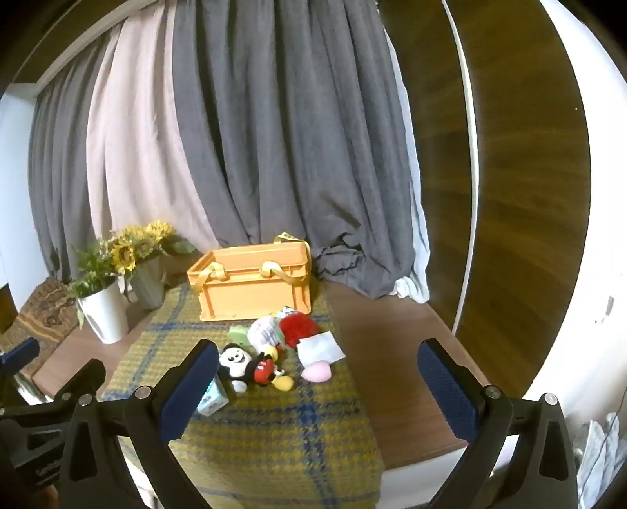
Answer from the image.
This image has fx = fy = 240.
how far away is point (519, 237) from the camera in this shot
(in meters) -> Depth: 0.267 meters.
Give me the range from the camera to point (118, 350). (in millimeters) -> Its depth is about 439 millimeters.
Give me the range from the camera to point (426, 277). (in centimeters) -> Approximately 60.1 centimeters.
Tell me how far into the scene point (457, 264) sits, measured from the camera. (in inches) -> I'd estimate 18.0 inches.
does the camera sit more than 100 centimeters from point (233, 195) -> No.
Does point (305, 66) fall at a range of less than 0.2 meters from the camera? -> No.
